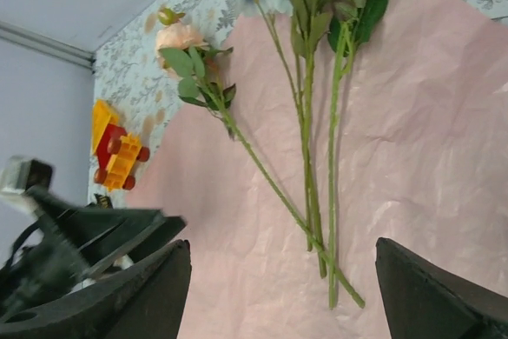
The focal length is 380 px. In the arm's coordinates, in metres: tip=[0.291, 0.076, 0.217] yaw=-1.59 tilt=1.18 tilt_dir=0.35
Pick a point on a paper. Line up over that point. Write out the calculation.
Paper: pixel (494, 147)
Where the gripper would land: (452, 252)
Gap right in the image: about 0.040 m
Gap up in the image: about 0.077 m
Image right, in the arm's axes = (cos(yaw), sin(yaw)) = (cos(-1.59), sin(-1.59)) = (-0.019, -1.000)
Image up, in the arm's axes = (-sin(yaw), cos(yaw)) = (1.000, -0.019)
Move = gap right * image right + gap up * image up = 0.040 * (-0.019, -1.000) + 0.077 * (1.000, -0.019) = (0.076, -0.041) m
Goal = tip + move = (0.291, 0.076) + (0.076, -0.041) = (0.367, 0.035) m
Length of the move = sqrt(0.076^2 + (-0.041)^2) = 0.086 m
Lined up to begin with (within 0.02 m)? 0.086 >= 0.02, so no
